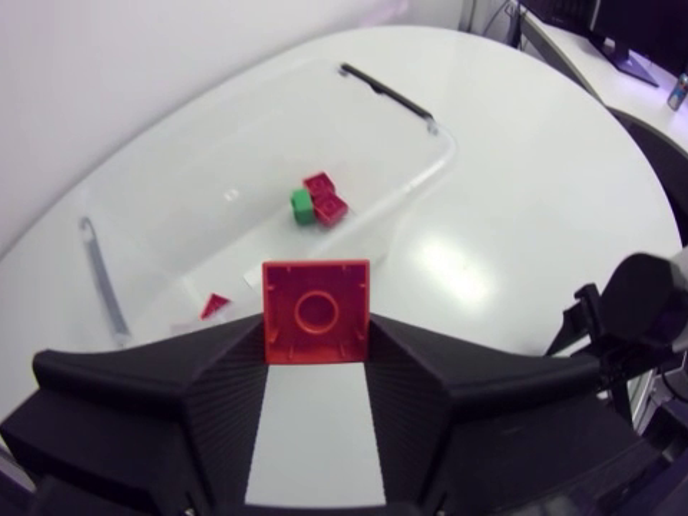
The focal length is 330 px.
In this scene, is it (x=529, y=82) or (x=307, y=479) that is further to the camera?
(x=529, y=82)

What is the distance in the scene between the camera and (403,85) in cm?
53.9

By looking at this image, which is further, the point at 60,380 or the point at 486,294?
the point at 486,294

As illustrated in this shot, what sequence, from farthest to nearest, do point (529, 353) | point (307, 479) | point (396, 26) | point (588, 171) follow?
point (396, 26)
point (588, 171)
point (529, 353)
point (307, 479)

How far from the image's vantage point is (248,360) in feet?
0.251

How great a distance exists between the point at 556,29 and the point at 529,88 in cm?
63.4

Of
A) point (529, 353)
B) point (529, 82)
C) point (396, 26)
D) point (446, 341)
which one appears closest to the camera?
point (446, 341)

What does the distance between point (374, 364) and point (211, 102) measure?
0.592 metres

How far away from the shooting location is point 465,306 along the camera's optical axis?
1.173ft

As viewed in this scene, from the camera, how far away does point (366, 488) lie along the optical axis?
271 mm

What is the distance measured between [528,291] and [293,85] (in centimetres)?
36.5

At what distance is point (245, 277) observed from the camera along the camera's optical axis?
36.7cm

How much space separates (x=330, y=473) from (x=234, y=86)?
0.641 m

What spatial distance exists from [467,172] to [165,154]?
397 millimetres

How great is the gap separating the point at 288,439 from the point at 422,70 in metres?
0.658

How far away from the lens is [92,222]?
211 millimetres

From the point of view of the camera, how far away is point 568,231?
40.4 centimetres

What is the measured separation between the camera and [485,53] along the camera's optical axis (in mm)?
618

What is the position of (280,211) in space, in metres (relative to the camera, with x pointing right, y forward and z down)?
(-0.082, 0.409, -0.060)

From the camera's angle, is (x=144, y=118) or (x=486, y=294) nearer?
(x=486, y=294)

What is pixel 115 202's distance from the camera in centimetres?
23.8

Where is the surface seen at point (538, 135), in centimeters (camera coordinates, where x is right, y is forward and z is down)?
(36.5, 49.2, -21.6)

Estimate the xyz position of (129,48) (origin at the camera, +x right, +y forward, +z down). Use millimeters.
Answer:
(-343, 358, -337)
